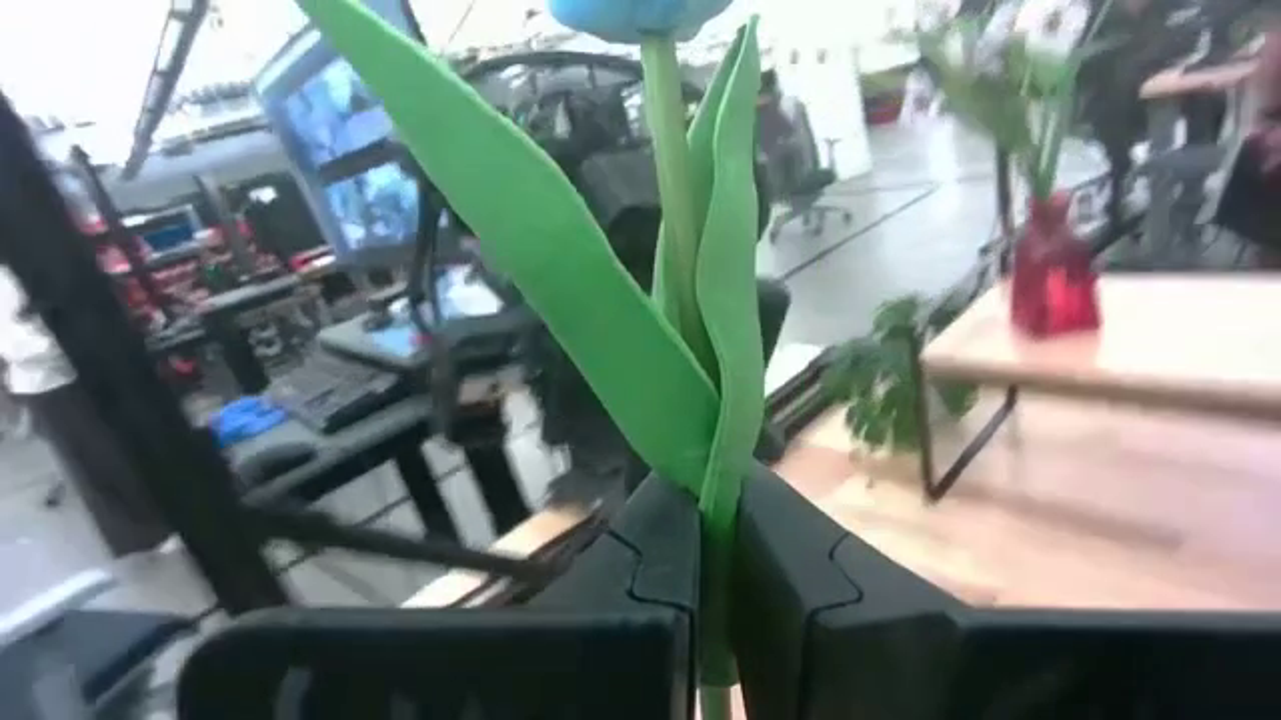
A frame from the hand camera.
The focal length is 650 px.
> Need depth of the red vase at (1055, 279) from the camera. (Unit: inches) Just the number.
20.2
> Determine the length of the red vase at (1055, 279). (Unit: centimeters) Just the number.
10.7
